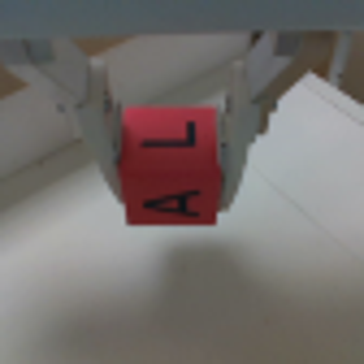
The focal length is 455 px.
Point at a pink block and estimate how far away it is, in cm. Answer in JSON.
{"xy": [171, 166], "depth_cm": 17.0}
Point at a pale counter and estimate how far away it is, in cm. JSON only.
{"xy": [183, 292], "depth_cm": 22.4}
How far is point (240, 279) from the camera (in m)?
0.226
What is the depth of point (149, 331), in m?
0.213
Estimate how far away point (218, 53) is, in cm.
32.4
